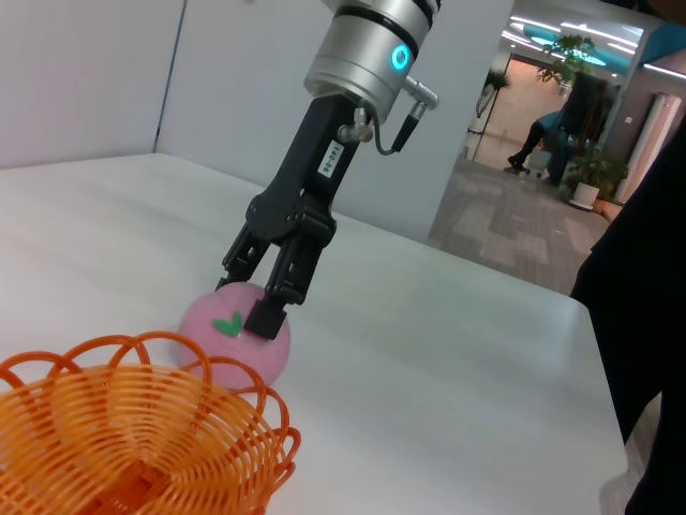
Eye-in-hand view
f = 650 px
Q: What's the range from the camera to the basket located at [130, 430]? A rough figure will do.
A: 268 mm
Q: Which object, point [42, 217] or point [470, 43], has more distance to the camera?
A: Point [470, 43]
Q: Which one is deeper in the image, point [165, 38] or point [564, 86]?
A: Point [564, 86]
